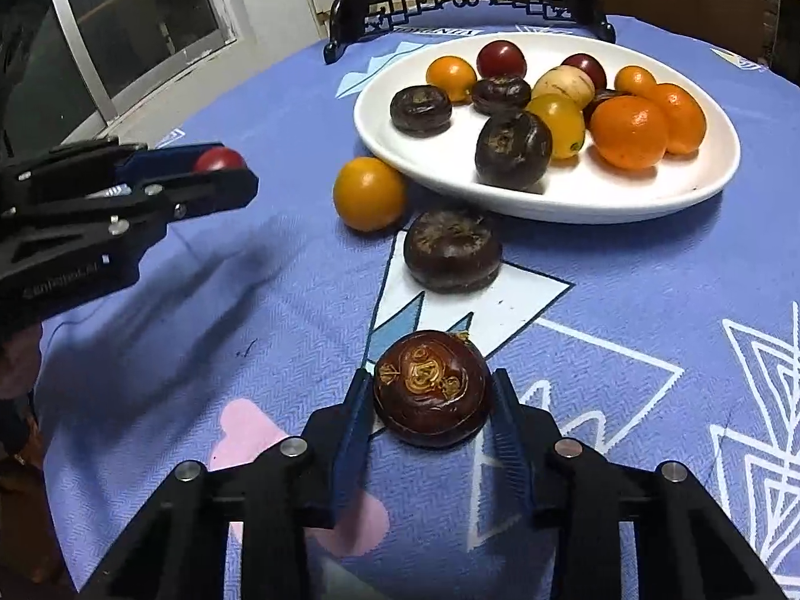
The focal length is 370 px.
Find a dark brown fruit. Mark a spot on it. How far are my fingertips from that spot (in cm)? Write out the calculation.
Where the fingertips would meet: at (436, 387), depth ≈ 12.9 cm
Dark brown fruit: at (431, 397), depth ≈ 10.8 cm
Ahead = object depth - fingertip depth = 10.8 - 12.9 = -2.1 cm
Right of the fingertips ≈ -0.1 cm
Down from the fingertips ≈ -0.3 cm
Distance = sqrt(ahead^2 + right^2 + down^2) = sqrt((-2.1)^2 + (-0.1)^2 + (-0.3)^2) = 2.1 cm
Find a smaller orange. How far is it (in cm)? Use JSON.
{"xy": [369, 194], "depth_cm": 16.4}
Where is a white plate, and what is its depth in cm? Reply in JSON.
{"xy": [576, 202], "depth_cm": 12.8}
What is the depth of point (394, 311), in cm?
15.5
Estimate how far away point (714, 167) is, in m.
0.149
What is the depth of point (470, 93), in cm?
23.3
